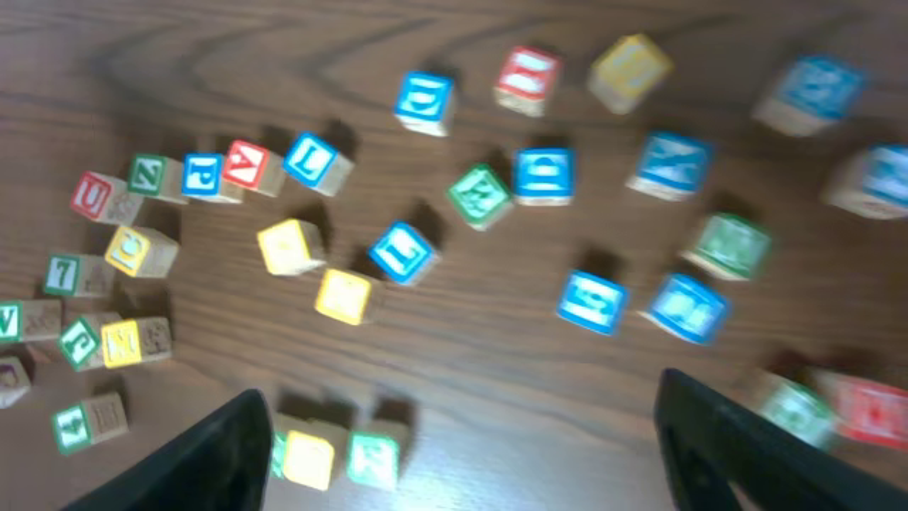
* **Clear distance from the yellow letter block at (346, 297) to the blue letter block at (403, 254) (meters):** 0.01
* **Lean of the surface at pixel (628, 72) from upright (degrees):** 84
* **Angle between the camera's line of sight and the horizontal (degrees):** 79
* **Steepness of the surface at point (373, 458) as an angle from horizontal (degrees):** 2
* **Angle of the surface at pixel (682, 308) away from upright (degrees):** 89
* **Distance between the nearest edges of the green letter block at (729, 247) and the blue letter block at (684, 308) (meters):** 0.01
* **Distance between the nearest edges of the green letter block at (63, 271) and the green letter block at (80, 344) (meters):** 0.02
